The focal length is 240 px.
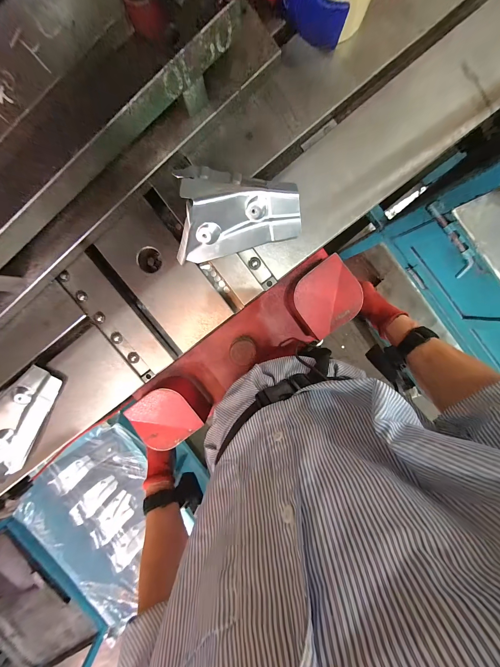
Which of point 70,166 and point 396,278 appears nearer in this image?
point 70,166

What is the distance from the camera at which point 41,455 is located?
0.52 meters

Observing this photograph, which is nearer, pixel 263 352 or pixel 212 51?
pixel 212 51

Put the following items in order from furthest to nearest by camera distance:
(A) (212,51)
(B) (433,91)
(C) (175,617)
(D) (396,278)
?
(D) (396,278)
(B) (433,91)
(A) (212,51)
(C) (175,617)

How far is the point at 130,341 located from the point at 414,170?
0.60 metres

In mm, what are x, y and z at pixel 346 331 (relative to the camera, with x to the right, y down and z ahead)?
(529, -8, 1298)

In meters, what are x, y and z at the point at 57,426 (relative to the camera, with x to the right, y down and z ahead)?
(-0.407, 0.197, 0.499)

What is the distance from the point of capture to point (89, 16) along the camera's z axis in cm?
24.6

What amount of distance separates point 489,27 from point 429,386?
0.56m

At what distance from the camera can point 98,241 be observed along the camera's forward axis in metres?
0.43

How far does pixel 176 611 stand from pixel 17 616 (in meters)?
2.68

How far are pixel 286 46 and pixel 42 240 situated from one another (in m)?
0.51

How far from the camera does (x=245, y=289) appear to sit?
1.446ft

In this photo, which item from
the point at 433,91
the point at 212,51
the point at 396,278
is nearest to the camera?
the point at 212,51

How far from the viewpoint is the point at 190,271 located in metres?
0.44

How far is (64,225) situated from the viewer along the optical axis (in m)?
0.39

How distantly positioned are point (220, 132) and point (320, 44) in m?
0.21

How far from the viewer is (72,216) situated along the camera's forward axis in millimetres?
390

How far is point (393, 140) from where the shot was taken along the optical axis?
1.294 ft

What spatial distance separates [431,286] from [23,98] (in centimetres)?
88.3

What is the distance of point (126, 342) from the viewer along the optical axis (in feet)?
1.52

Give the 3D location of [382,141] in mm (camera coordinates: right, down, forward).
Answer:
(223, -323, 397)
